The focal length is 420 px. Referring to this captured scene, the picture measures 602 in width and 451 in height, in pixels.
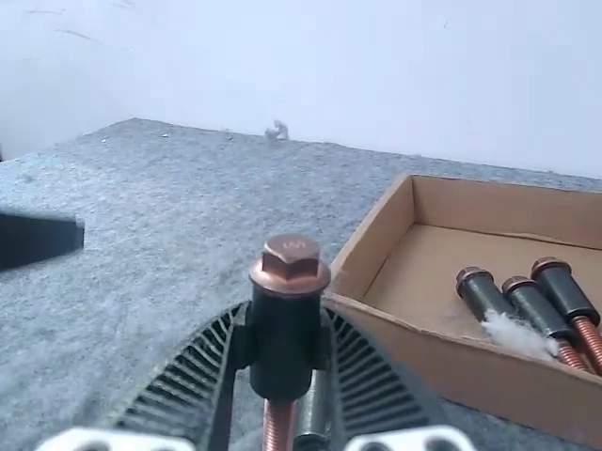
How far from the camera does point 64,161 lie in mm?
526

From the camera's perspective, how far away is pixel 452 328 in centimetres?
22.4

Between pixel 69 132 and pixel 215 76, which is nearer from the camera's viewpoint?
pixel 215 76

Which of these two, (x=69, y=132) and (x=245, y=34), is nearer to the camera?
(x=245, y=34)

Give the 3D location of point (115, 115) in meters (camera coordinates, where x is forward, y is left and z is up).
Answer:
(0.707, 0.324, 0.185)

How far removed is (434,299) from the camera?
0.806 ft

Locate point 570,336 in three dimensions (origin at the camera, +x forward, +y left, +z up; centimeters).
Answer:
(19.1, -11.7, -5.0)

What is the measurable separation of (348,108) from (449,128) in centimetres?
11.3

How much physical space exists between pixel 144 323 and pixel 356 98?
325mm

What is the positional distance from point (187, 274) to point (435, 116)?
0.941ft

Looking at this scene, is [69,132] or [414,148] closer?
[414,148]

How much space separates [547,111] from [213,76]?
0.39 metres

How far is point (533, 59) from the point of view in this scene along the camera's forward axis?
36.0 cm

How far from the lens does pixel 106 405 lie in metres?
0.20

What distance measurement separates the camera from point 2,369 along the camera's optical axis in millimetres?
224

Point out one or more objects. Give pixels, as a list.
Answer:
- white tuft [513,333]

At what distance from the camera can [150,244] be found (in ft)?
1.09

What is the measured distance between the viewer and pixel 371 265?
256 millimetres
